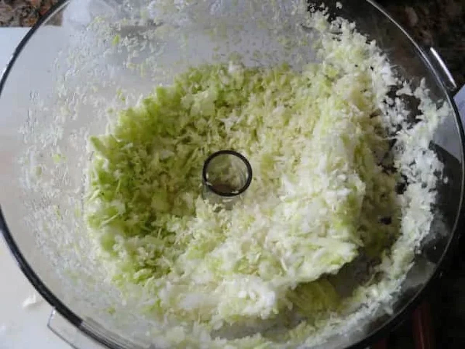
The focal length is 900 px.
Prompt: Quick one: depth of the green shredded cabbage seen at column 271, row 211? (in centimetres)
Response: Estimated at 40.9 cm.

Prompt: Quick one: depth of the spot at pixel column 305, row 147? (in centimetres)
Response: Estimated at 42.0 cm.

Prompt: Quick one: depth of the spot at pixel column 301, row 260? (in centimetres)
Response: Estimated at 38.5 cm.

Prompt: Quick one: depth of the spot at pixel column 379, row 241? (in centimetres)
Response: Estimated at 38.8 cm.

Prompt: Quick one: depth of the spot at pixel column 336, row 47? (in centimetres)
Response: Estimated at 42.2 cm.

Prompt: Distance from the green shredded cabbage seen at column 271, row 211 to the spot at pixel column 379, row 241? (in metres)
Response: About 0.052 m.

